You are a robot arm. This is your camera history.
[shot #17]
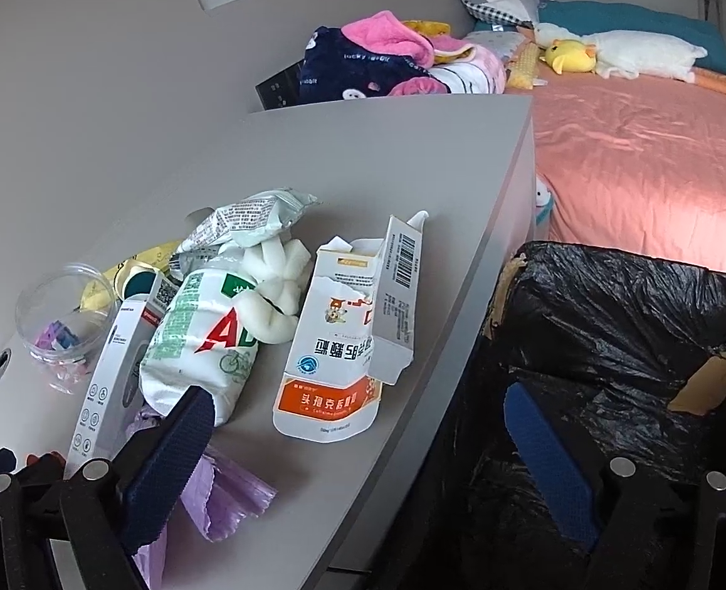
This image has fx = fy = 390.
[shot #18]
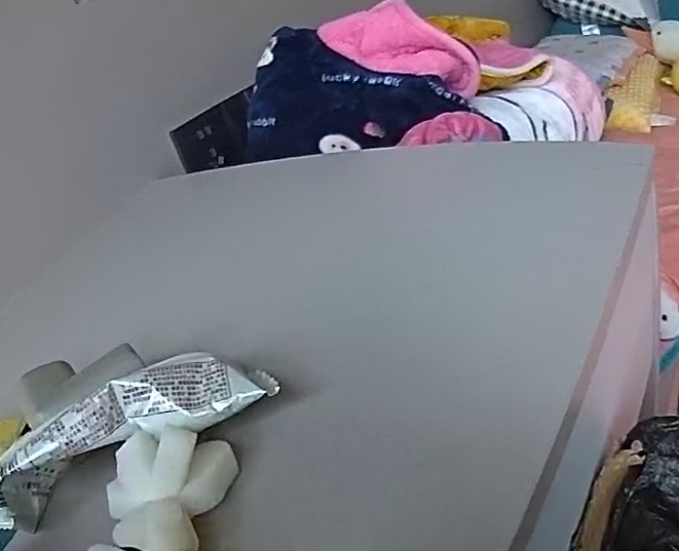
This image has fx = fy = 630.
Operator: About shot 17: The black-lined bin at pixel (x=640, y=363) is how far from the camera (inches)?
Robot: 13.9 inches
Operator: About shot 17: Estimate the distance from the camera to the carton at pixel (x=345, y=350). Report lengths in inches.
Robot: 7.9 inches
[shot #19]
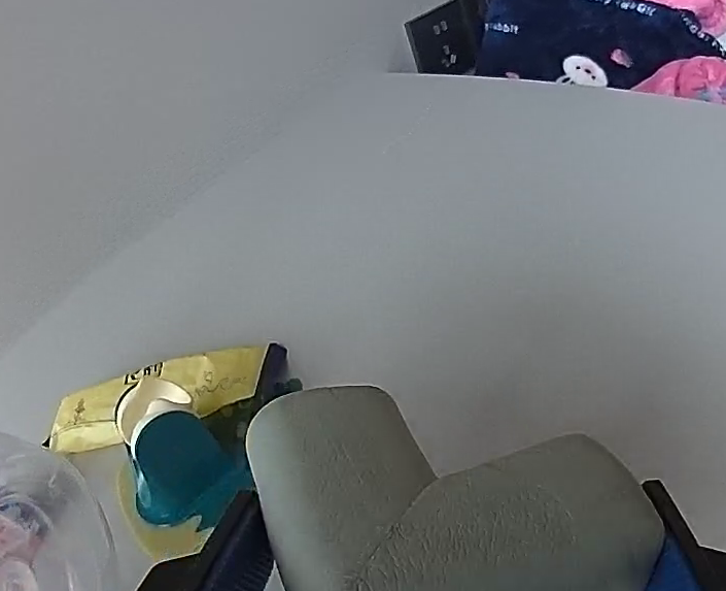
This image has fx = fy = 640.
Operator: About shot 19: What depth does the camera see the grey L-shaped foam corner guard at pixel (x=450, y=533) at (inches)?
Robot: 3.8 inches
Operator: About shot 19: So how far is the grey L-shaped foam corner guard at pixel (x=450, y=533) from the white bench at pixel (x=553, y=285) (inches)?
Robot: 8.6 inches
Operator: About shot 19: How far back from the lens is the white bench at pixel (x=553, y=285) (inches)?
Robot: 11.7 inches
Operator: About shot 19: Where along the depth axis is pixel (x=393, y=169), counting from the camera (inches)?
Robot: 17.6 inches
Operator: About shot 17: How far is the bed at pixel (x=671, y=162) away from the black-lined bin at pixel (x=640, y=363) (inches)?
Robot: 25.8 inches
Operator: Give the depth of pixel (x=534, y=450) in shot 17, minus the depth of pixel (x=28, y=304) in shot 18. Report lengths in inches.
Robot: -15.7 inches
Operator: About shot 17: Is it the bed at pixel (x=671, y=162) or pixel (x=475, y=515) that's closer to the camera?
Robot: pixel (x=475, y=515)
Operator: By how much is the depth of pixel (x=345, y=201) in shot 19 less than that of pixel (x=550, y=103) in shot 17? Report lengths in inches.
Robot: 20.7 inches
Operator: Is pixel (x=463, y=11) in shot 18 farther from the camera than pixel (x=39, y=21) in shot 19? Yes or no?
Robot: yes
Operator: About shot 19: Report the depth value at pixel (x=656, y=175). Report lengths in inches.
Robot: 13.3 inches
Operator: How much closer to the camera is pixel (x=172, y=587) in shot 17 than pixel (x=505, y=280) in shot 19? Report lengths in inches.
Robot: 7.0 inches
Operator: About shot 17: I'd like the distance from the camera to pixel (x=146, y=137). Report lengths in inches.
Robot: 19.0 inches
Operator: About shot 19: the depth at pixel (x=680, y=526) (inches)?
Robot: 3.5 inches
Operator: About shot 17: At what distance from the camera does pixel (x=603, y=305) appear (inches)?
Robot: 13.1 inches
